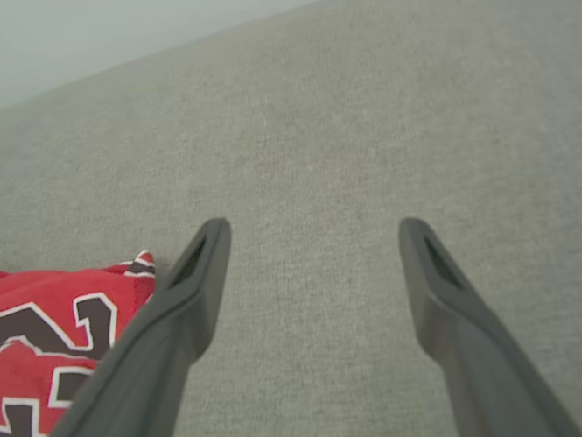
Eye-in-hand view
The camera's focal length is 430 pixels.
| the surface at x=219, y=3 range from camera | 57.9 centimetres. |
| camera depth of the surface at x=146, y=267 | 23.4 centimetres. |
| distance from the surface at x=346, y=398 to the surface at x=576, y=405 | 8.6 centimetres. |
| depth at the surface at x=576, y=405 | 14.9 centimetres. |
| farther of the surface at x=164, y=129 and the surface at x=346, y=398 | The surface at x=164, y=129. |
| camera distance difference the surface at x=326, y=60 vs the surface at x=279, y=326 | 11.8 centimetres. |
